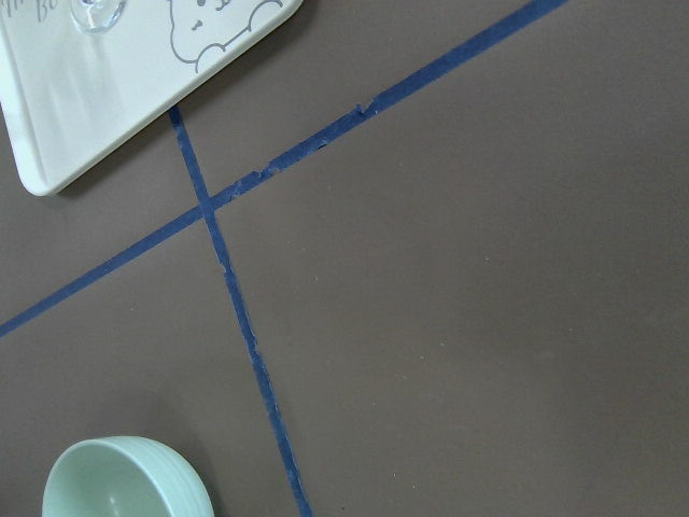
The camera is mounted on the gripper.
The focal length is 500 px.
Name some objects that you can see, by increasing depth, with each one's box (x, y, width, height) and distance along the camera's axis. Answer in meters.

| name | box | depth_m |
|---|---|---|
| light green bowl | [42, 436, 171, 81] | 0.362 |
| white tray | [0, 0, 301, 195] | 0.408 |

